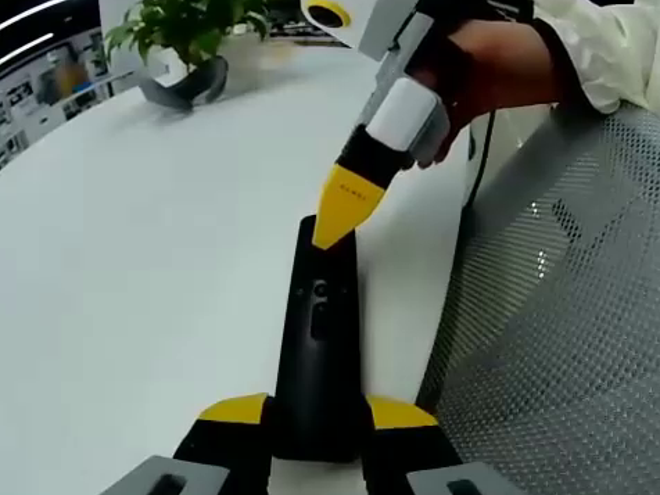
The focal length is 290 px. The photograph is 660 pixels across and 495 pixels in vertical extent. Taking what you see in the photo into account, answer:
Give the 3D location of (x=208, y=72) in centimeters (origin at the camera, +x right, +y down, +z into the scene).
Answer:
(-22.9, -33.6, 45.5)

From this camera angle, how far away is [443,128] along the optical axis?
0.120 metres

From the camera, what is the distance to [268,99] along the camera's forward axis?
0.457 m

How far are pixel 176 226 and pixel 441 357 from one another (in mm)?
212

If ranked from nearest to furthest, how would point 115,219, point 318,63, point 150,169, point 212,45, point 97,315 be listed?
1. point 97,315
2. point 115,219
3. point 150,169
4. point 212,45
5. point 318,63

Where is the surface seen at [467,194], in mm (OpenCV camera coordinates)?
(129, -49, 250)

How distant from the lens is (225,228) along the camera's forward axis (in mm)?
212

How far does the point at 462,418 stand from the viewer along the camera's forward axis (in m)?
0.116

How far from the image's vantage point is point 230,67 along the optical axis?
48.3 cm

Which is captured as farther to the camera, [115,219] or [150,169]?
[150,169]

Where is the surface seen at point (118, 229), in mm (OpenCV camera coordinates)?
(-188, -16, 212)

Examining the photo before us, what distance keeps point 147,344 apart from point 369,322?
129mm

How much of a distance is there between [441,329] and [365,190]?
0.102 m

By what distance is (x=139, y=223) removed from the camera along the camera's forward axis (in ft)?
0.710

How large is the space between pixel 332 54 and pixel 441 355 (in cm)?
108.6

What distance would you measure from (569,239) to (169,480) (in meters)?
0.198

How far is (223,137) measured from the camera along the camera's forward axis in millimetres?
337

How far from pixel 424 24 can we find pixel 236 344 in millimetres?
182

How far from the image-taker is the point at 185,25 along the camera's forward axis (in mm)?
381

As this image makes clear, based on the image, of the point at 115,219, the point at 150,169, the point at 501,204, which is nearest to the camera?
the point at 501,204

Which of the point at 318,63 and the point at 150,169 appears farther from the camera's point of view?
the point at 318,63

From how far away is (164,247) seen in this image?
0.196m

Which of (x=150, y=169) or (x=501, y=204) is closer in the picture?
(x=501, y=204)
